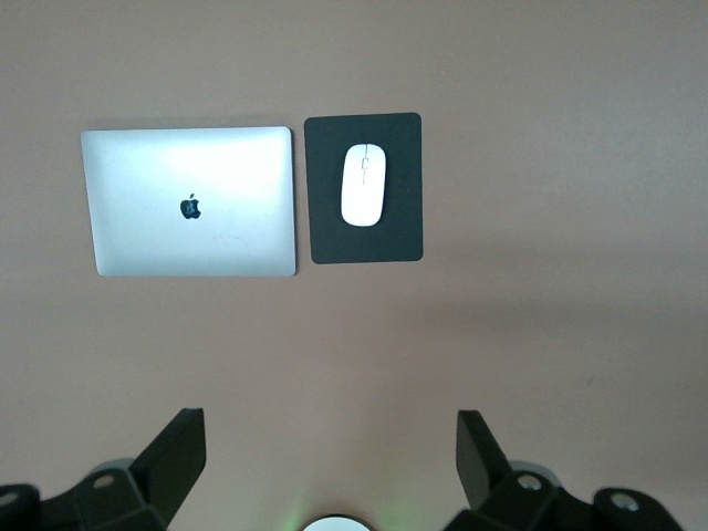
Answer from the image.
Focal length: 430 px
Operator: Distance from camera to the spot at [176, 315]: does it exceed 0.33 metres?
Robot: yes
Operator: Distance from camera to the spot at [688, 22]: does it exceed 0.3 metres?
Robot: yes
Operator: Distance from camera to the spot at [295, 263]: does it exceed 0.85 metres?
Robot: no
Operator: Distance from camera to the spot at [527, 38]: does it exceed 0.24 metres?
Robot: yes
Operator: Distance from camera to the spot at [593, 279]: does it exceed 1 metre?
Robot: no
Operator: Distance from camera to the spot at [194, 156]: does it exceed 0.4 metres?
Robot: yes
